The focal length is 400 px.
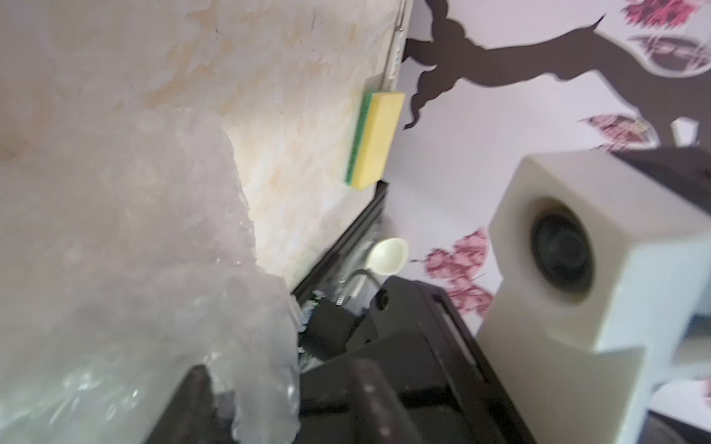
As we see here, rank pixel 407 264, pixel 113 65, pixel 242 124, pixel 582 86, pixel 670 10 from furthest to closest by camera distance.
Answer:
1. pixel 407 264
2. pixel 582 86
3. pixel 670 10
4. pixel 242 124
5. pixel 113 65

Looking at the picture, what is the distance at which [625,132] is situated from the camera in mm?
596

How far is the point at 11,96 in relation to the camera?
0.114 metres

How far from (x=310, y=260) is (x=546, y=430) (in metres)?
0.389

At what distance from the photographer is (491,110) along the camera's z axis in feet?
2.106

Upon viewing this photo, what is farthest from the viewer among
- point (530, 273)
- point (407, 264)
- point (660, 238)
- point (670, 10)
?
point (407, 264)

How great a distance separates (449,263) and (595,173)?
688mm

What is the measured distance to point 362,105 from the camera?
0.489 meters

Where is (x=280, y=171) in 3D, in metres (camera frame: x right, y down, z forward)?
(-0.066, -0.041, 0.339)

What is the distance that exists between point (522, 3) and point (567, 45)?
0.079m

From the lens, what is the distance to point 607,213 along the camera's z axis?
0.086 m

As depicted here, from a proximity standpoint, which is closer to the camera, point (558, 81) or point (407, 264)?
point (558, 81)

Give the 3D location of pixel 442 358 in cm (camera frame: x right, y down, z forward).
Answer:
(2.5, 3.9, 14.0)

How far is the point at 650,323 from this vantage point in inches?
3.64

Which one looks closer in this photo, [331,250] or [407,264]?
[331,250]

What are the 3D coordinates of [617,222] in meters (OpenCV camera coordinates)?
(0.046, -0.001, 0.084)

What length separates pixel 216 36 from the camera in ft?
0.664

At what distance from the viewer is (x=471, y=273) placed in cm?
76.4

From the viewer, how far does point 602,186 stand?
9.3cm

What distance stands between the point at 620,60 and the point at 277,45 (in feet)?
1.611

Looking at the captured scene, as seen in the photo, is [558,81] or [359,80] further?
[558,81]

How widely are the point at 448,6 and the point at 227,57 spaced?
48.1 cm

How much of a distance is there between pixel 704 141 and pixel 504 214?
603 millimetres
